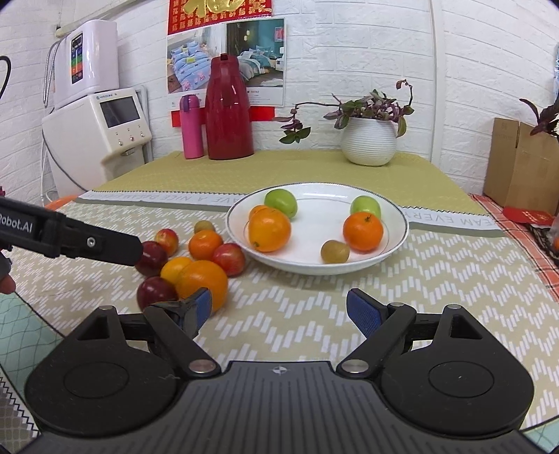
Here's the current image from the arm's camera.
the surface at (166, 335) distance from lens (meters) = 0.068
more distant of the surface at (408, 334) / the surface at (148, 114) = surface at (148, 114)
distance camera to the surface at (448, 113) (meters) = 0.593
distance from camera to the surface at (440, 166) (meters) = 0.673
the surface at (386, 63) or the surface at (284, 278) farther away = surface at (386, 63)
